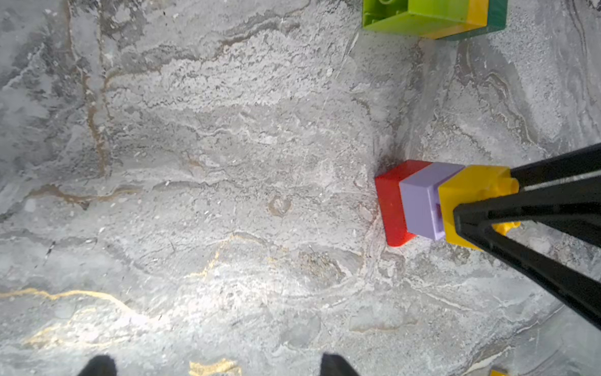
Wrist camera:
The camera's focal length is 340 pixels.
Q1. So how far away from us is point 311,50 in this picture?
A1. 19.7 centimetres

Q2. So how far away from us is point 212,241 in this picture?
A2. 17.2 centimetres

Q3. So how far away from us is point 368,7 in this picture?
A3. 21.6 centimetres

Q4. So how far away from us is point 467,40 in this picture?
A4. 27.9 centimetres

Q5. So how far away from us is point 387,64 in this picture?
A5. 23.4 centimetres

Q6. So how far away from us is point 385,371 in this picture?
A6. 27.0 centimetres

